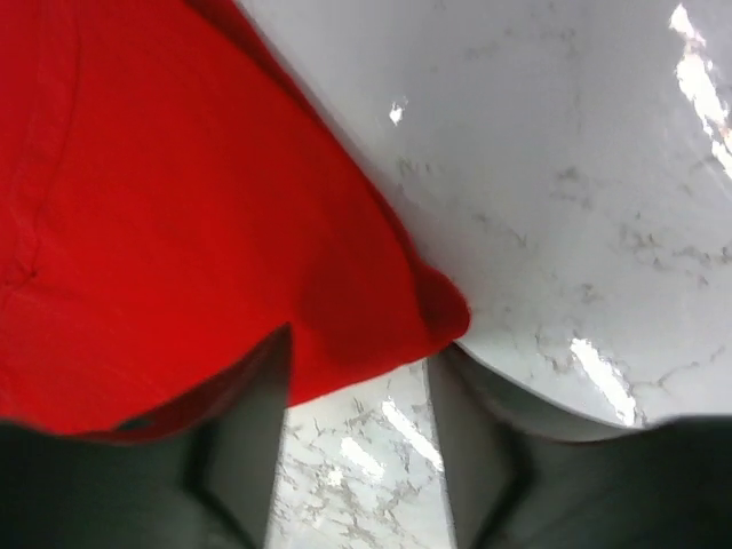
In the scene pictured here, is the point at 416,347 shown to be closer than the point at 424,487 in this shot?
Yes

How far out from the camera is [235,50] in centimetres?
11.1

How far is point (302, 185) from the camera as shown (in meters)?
0.127

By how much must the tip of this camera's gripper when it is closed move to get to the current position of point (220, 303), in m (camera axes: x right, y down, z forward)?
(-0.055, -0.010, 0.027)

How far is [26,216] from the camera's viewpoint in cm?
19.8

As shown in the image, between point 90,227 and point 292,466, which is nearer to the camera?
point 90,227

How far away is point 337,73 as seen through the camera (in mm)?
108

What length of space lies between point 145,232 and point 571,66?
15.0 centimetres

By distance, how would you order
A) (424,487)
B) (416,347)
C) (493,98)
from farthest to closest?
(424,487) → (416,347) → (493,98)

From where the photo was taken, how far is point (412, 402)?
179mm

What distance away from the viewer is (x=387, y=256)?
0.131 meters

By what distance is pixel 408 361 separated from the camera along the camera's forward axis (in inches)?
6.08

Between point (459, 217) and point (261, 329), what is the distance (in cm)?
9.3

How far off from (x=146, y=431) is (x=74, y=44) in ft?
0.397

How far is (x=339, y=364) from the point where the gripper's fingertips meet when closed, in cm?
2.2

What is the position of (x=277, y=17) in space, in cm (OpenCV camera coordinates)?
(-2.0, -6.1, 10.5)

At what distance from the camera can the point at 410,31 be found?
0.315 feet

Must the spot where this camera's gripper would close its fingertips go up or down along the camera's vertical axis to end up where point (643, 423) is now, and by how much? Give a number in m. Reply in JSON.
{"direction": "down", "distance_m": 0.026}

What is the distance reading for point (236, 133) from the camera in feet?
0.412

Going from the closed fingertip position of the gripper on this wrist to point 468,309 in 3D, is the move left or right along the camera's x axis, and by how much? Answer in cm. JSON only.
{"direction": "right", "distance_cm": 3.4}

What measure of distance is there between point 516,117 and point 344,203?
0.163 ft

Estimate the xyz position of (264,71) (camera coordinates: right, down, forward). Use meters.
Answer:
(-0.025, -0.052, 0.112)

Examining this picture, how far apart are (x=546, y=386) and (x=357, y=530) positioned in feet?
0.666

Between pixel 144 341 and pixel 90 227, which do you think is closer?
pixel 90 227

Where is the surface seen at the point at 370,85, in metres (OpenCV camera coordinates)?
(0.001, -0.046, 0.107)

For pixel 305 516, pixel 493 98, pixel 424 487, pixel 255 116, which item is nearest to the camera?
pixel 493 98

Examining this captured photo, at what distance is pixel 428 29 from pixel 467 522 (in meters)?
0.103
